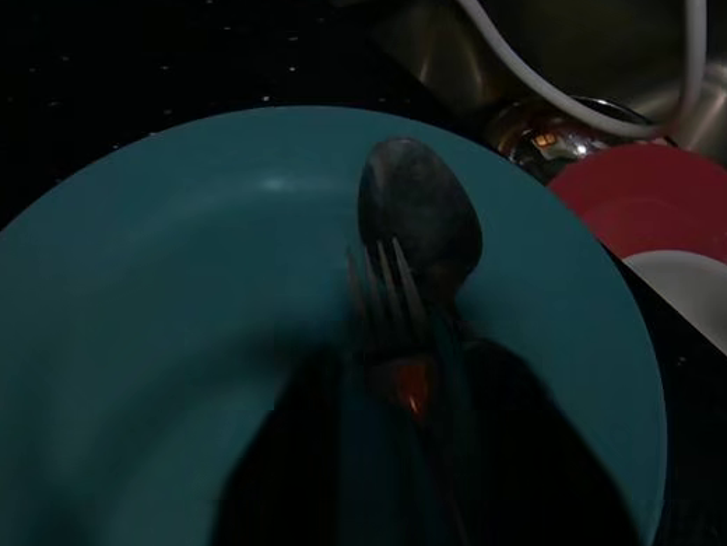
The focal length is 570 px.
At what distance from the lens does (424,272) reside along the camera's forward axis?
191 mm

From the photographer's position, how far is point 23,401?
0.161 m

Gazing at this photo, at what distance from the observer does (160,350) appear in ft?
0.577

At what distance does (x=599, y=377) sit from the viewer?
0.165 meters

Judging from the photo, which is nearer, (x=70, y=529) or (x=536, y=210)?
(x=70, y=529)

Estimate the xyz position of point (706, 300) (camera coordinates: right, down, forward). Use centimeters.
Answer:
(24.3, 1.9, 39.5)

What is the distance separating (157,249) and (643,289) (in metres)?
0.175

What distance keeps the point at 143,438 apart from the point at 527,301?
0.411ft

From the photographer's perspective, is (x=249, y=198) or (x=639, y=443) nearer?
(x=639, y=443)

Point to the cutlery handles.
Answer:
(453, 511)

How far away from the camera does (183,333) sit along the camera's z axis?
180 mm

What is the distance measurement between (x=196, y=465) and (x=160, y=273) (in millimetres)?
71

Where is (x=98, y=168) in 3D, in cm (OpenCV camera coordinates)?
(-9.7, -3.8, 20.7)

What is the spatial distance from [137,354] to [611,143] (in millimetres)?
414

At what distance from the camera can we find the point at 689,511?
153 millimetres

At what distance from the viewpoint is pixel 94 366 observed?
0.171 m

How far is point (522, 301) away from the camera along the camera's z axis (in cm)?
18.6
